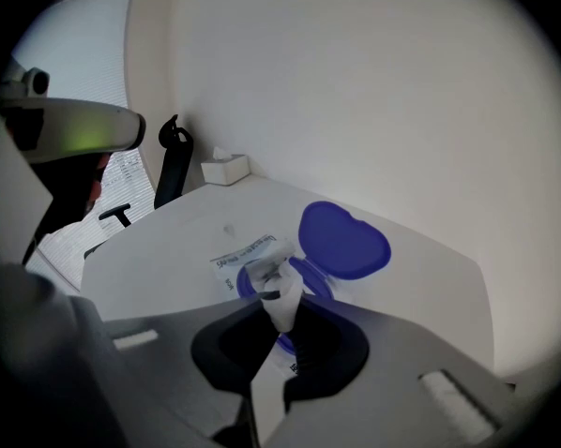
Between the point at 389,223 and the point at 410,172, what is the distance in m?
0.113

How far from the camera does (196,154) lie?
66.0cm

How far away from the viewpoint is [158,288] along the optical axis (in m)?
0.162

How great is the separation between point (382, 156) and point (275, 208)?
0.242 m

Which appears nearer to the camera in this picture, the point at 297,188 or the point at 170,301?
the point at 170,301

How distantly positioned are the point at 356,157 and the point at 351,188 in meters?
0.070

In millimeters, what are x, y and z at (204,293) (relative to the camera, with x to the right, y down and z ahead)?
(-100, 92, 164)

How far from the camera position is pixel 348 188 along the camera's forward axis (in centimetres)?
29.9

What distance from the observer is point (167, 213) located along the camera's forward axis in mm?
308

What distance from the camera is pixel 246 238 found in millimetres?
243

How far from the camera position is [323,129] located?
26.2 centimetres

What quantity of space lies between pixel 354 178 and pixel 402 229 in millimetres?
152

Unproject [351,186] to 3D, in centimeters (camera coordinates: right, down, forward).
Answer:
(15.8, -8.6, 29.1)

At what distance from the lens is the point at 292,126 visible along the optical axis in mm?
302

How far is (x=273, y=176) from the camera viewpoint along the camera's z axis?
1.410 feet

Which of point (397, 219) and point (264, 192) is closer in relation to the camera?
point (397, 219)

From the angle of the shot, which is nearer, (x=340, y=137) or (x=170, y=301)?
(x=170, y=301)

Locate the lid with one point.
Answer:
[343, 240]
